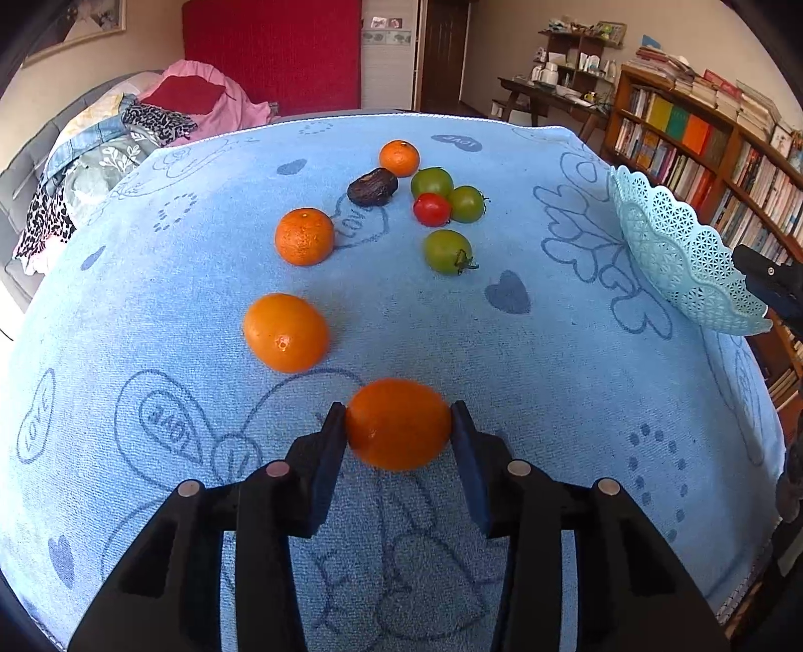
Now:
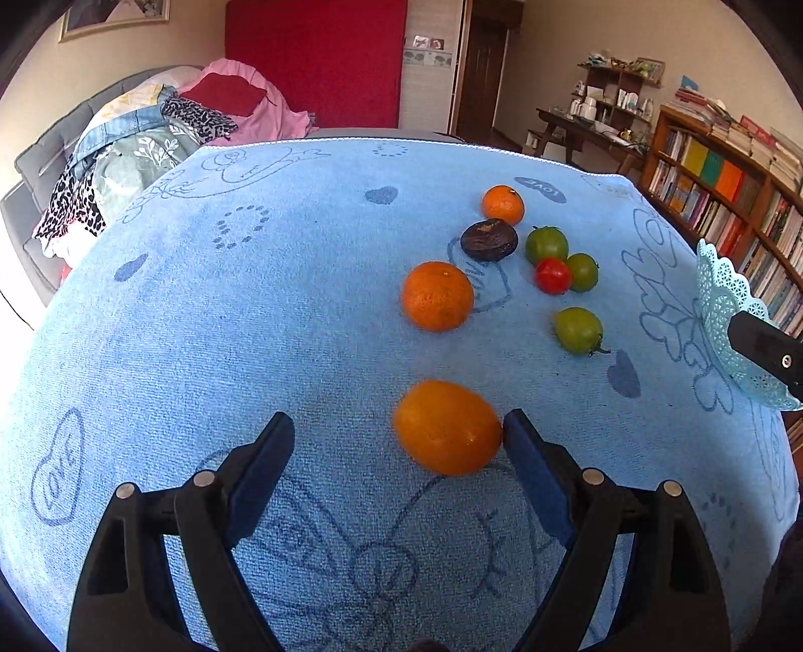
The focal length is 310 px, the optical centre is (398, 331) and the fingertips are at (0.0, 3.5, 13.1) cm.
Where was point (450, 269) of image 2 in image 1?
[309, 211]
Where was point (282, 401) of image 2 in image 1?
[182, 331]
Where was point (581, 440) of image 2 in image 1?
[440, 351]
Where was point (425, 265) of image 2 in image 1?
[291, 212]
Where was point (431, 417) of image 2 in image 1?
[263, 321]
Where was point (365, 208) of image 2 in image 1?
[274, 180]
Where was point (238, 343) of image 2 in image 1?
[160, 295]
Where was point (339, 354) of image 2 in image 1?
[226, 292]
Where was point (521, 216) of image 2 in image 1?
[416, 165]
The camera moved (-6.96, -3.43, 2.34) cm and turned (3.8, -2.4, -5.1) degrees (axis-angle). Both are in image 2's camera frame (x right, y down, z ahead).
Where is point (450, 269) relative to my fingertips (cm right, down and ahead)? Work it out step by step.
In image 1: (309, 211)
Lens distortion: small
With the camera's turn undone = (309, 211) rotated by (-3.8, 2.4, 5.1) degrees = (334, 229)
Disparity in x = 334 − 450 = -116 px
Pixels from centre = 334 − 398 = -64 px
Depth = (focal length × move right − pixels from centre × move ahead) / disparity = (310 × (-6.96) − (-64) × 2.34) / (-116) = (-2157.6 − (-149.76)) / (-116) = -2007.84 / (-116) = 17.3 cm
Right of the camera = (x − centre x) × depth / focal length = (450 − 398) × 17.3 / 310 = 2.9 cm
Down from the camera = (y − centre y) × depth / focal length = (269 − 331) × 17.3 / 310 = -3.5 cm
From the fingertips = (right, down, depth) − fingertips = (2.9, -3.5, 17.3) − (0.0, 3.5, 13.1) = (2.9, -7.0, 4.2) cm
Between the fingers? no
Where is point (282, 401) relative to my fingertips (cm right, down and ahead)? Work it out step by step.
In image 1: (182, 331)
Lens distortion: too large to triangulate
Depth by eye ≈ 13.7 cm
Right of the camera ≈ -5.5 cm
Down from the camera ≈ 3.4 cm
From the fingertips = (right, down, depth) − fingertips = (-5.5, 3.4, 13.7) − (0.0, 3.5, 13.1) = (-5.5, -0.1, 0.6) cm
Between the fingers? no
